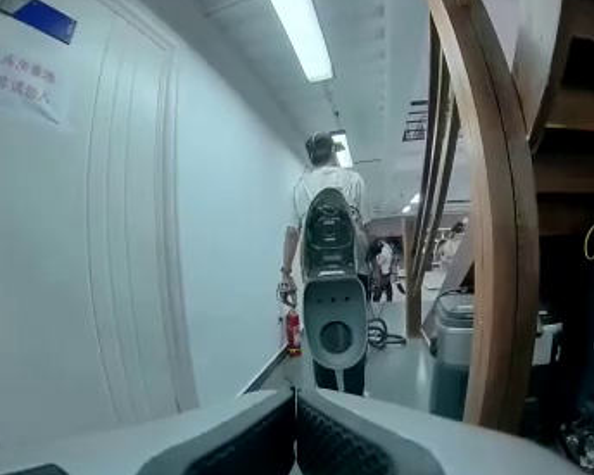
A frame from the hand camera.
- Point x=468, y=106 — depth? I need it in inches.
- 31.6 in.
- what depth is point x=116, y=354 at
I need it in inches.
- 34.3 in.
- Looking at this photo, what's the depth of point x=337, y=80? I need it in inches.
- 105.7 in.
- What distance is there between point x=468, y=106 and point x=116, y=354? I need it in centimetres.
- 165.9 cm.
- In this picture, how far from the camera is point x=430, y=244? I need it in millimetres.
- 2067 mm.
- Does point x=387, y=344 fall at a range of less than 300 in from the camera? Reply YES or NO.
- YES.
